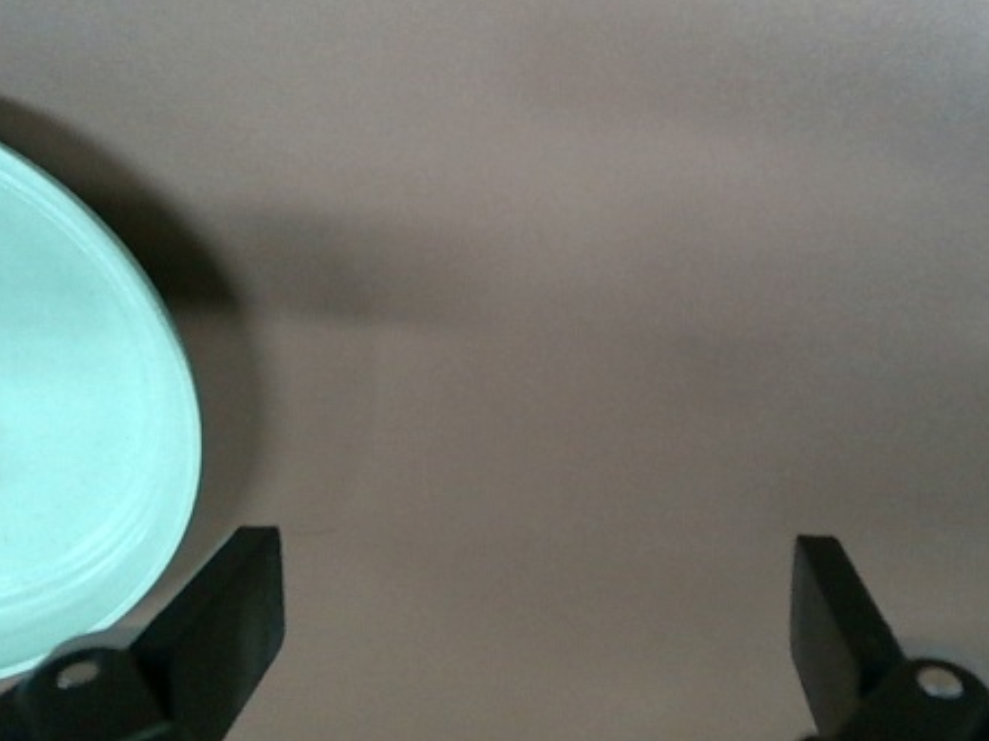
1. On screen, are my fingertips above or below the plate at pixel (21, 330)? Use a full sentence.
The fingertips appear below the plate at pixel (21, 330) in the picture.
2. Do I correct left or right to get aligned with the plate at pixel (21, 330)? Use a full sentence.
The side of the gripper that the plate at pixel (21, 330) is on is the left.
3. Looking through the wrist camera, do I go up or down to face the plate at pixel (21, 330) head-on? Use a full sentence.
Going by the hand-eye camera, the hand must shift toward the plate at pixel (21, 330) up.
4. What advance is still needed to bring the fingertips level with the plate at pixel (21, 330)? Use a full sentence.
The fingertips would draw level with the plate at pixel (21, 330) after a forward move of 105 mm.
